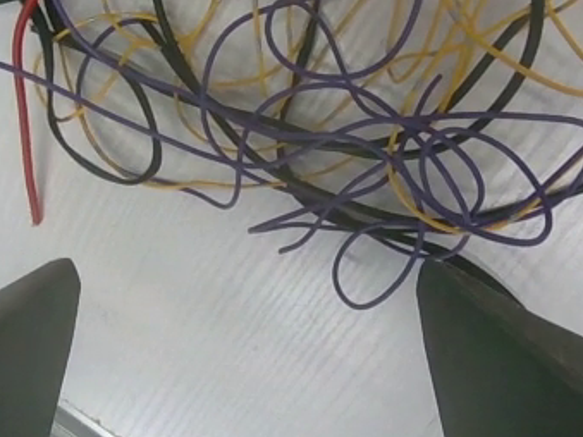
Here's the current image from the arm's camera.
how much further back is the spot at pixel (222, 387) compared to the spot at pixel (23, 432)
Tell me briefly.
Looks like 16.1 cm.
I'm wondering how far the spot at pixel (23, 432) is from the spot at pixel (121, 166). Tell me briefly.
It's about 16.0 cm.
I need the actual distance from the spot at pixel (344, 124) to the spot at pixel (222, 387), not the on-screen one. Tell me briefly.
My estimate is 11.8 cm.
